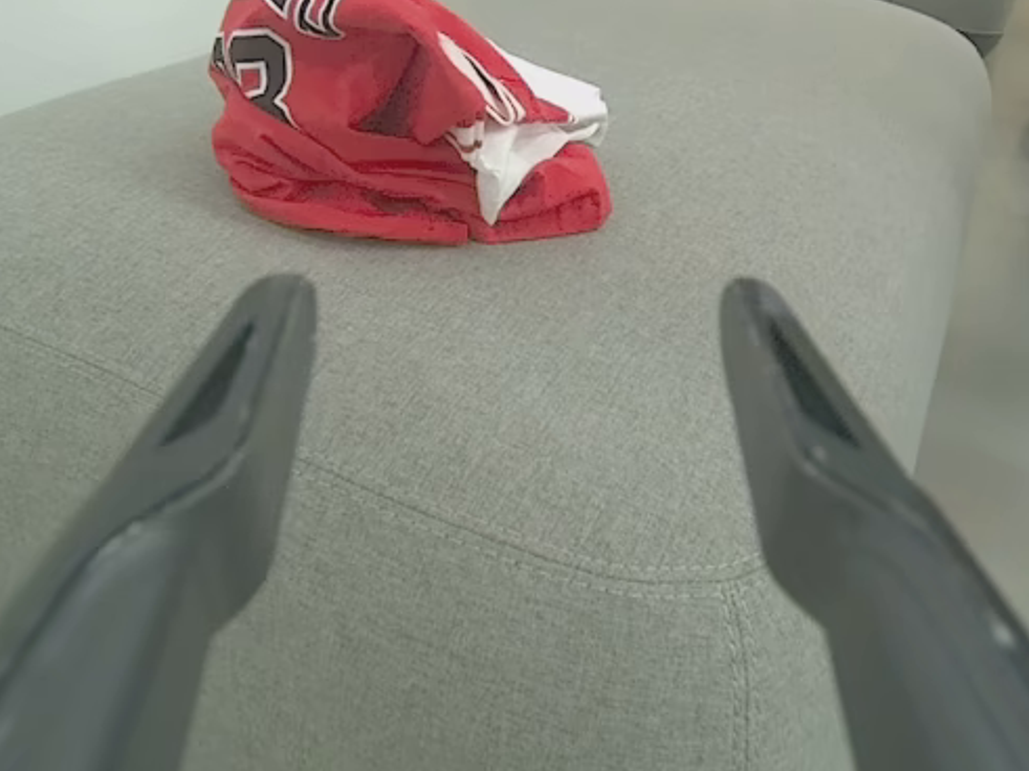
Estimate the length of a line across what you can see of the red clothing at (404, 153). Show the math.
Physical size: about 10.7 cm
Opposite edges: (386, 238), (438, 4)
Apparent size = sqrt((438 - 386)^2 + (238 - 4)^2) = 240 px
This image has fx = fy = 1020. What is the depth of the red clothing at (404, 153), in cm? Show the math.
Distance = focal length * physical size / apparent size = 1020 * 10.7 / 240 = 45.5 cm
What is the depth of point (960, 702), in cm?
7.8
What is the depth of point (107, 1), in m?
0.713
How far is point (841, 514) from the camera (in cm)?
9.6
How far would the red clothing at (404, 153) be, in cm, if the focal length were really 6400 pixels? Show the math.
Distance = focal length * physical size / apparent size = 6400 * 10.7 / 240 = 285.3 cm
